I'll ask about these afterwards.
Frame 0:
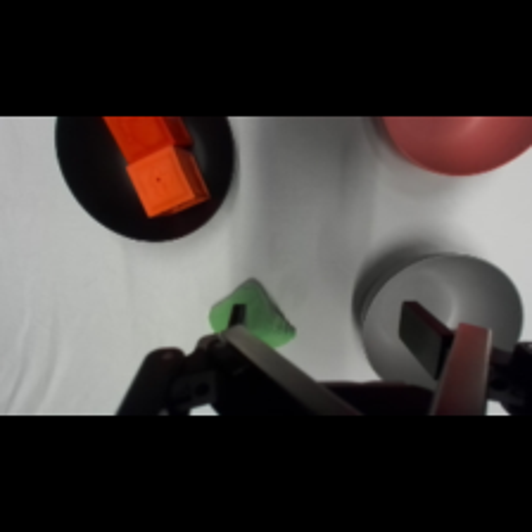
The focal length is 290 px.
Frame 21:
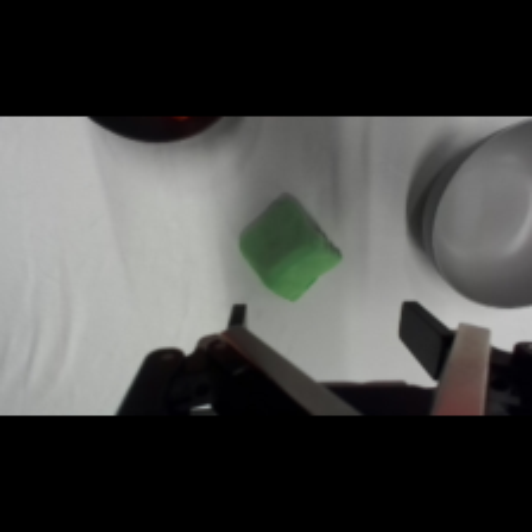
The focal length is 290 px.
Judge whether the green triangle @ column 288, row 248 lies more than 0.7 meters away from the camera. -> No
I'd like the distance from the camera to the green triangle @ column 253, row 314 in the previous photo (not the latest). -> 0.349 meters
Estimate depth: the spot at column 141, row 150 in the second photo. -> 0.299 meters
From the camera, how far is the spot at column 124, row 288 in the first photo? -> 0.378 meters
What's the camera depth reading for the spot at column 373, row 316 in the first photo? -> 0.372 meters
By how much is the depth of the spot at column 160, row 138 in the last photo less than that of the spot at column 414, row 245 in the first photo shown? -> 0.119 meters
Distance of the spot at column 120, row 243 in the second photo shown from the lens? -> 0.329 meters
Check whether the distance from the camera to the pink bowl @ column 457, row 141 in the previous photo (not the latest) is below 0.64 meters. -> Yes
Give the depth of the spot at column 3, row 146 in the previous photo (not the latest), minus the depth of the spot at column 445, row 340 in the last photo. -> 0.226 meters
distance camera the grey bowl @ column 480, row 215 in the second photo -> 0.315 meters
